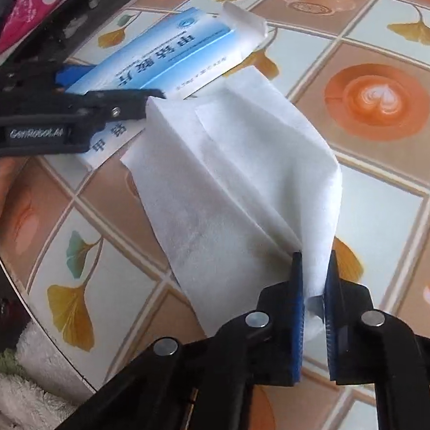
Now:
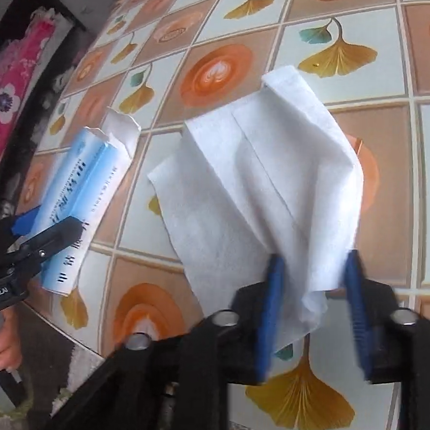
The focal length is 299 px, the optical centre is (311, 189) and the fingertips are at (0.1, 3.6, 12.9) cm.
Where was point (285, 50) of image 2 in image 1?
out of view
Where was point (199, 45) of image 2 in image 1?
[353, 43]
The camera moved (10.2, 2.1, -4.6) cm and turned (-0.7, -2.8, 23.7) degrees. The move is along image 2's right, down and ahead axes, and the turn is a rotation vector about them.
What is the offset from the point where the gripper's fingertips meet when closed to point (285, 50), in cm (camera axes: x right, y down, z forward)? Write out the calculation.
Same point in image 1: out of view, so can't triangulate
Depth ≈ 20.5 cm
Right of the camera ≈ -1.9 cm
Down from the camera ≈ -10.4 cm
From the fingertips = (right, down, depth) - fingertips = (-1.9, -10.4, 20.5) - (0.1, 3.6, 12.9) = (-2.0, -14.0, 7.6) cm
Between the fingers? no
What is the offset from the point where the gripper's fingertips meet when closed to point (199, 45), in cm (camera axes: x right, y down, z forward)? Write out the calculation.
Same point in image 1: (353, 43)
Lens distortion: too large to triangulate
Depth ≈ 24.9 cm
Right of the camera ≈ -10.8 cm
Down from the camera ≈ -13.9 cm
From the fingertips = (right, down, depth) - fingertips = (-10.8, -13.9, 24.9) - (0.1, 3.6, 12.9) = (-10.9, -17.5, 12.0) cm
Between the fingers? no
